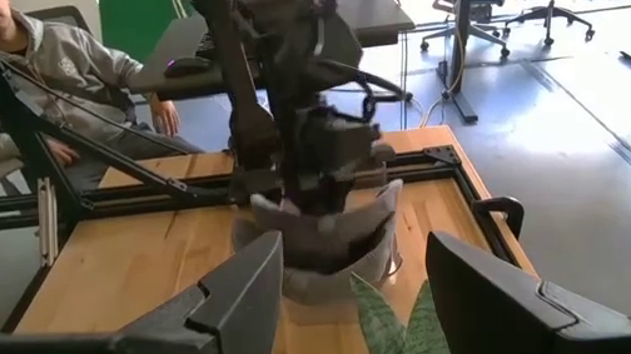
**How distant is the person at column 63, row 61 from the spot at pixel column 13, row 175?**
About 472 millimeters.

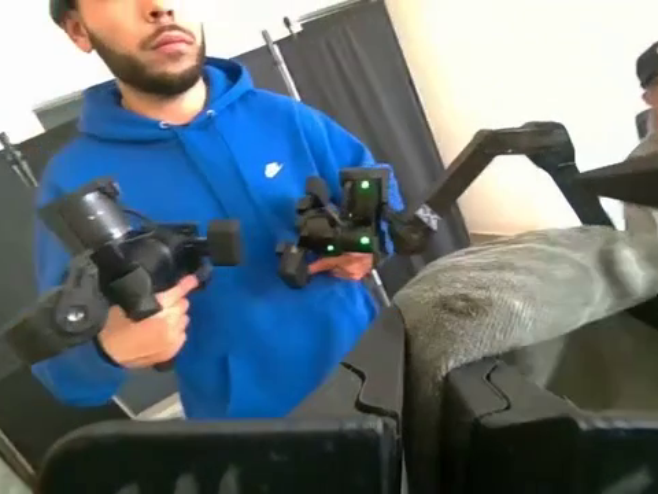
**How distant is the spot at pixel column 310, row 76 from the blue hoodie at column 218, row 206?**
About 1526 millimeters.

